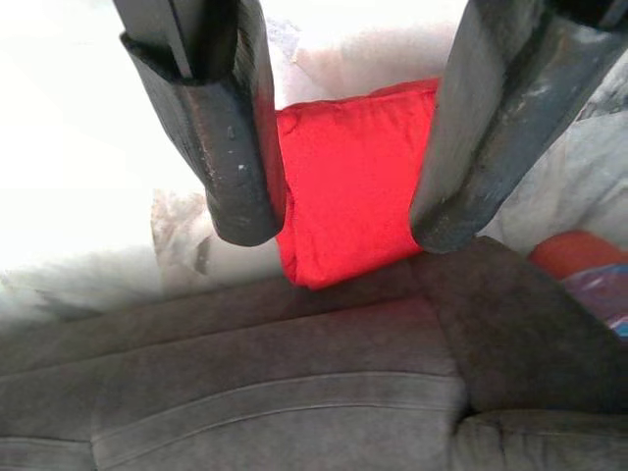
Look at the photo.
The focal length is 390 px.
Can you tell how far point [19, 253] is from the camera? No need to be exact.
31 inches
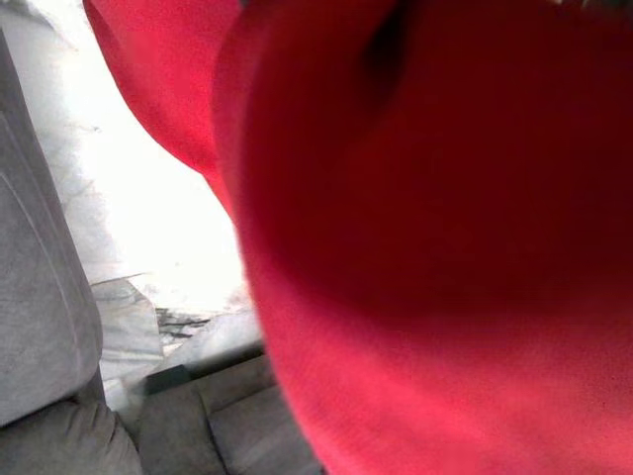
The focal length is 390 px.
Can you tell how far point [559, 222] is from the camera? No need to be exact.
2 inches
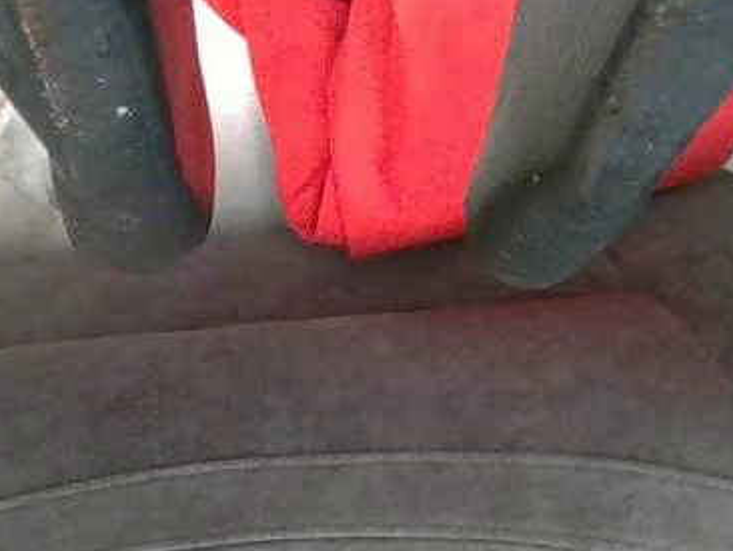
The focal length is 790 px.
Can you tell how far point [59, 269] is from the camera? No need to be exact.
23 inches
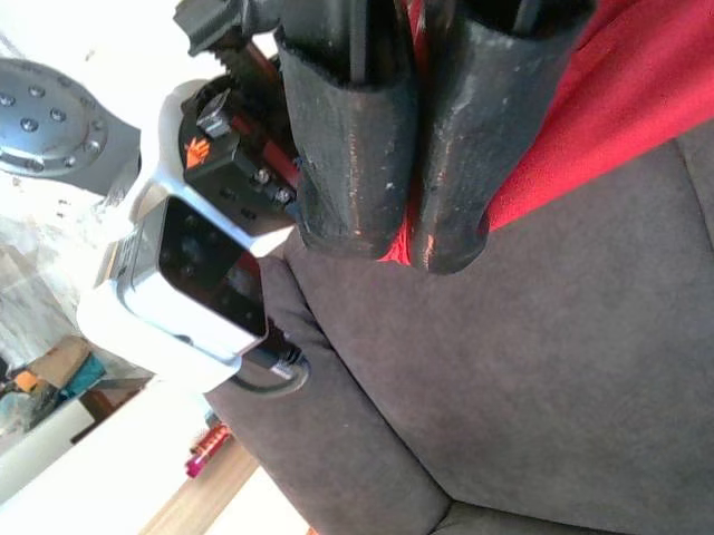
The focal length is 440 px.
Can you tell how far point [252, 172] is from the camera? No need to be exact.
5 inches
